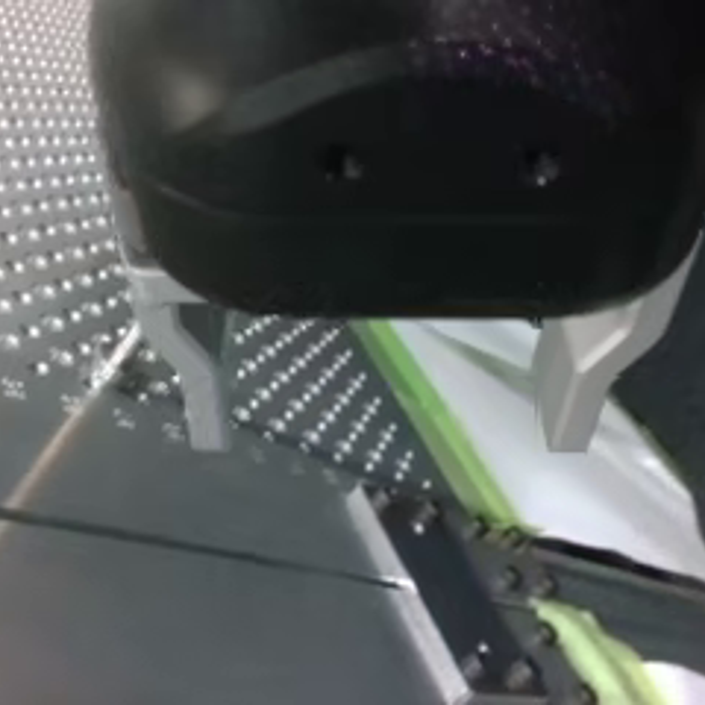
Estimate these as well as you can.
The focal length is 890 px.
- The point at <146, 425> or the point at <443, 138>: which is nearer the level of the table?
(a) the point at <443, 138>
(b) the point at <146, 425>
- (b)
